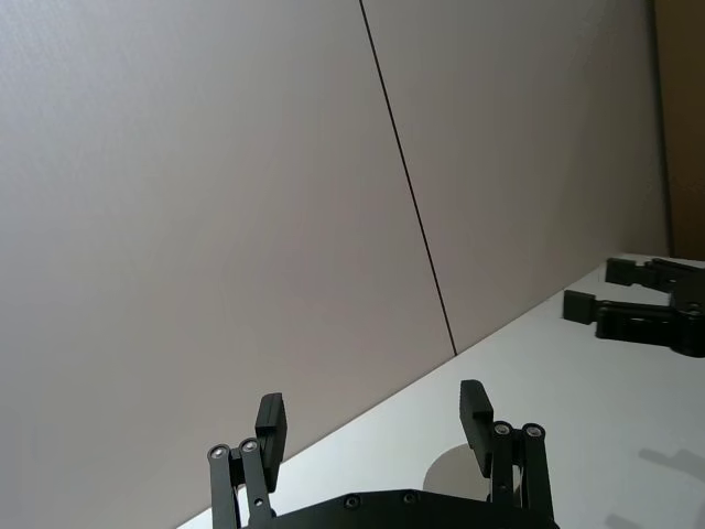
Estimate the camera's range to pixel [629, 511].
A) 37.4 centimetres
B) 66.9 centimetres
A
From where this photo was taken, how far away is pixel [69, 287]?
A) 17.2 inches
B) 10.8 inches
A
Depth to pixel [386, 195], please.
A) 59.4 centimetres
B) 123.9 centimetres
A
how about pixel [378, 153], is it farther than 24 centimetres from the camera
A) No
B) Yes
B
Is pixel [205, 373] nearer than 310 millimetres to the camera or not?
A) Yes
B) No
B
